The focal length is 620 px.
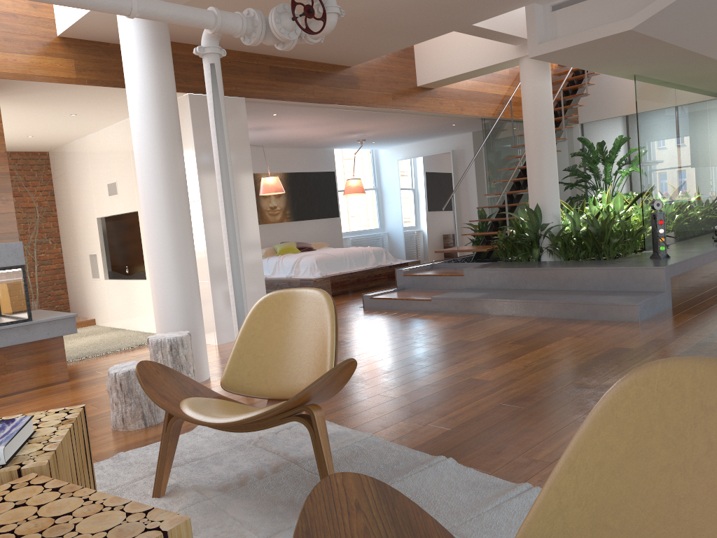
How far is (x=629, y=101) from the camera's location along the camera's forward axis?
10.1m

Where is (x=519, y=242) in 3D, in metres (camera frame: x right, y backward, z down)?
(1.74, -6.73, -0.28)

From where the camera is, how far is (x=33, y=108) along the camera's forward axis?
5487 millimetres

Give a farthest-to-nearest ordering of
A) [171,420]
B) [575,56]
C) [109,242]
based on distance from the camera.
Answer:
1. [109,242]
2. [575,56]
3. [171,420]

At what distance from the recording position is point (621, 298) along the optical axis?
17.1ft

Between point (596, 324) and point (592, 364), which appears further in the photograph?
point (596, 324)

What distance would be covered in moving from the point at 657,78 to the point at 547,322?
142 inches

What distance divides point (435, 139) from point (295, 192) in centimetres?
286

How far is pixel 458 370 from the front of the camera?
13.1ft

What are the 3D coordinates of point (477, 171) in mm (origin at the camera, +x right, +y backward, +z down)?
(2139, -11125, -1737)

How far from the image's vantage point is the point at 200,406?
7.84 ft

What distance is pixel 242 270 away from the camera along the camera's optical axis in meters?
3.92

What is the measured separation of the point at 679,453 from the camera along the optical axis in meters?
1.05

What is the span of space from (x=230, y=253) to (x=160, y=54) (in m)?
1.44

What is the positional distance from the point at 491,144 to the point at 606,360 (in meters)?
5.68

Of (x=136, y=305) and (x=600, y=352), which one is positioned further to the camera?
(x=136, y=305)

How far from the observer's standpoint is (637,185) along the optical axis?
33.5ft

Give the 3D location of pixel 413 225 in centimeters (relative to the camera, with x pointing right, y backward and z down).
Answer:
(107, -1208, -85)

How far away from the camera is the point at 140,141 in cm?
416

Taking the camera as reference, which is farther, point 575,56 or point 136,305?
point 136,305

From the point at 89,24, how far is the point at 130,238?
2.72 metres

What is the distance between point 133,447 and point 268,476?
3.08ft

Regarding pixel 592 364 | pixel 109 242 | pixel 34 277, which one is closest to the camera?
pixel 592 364
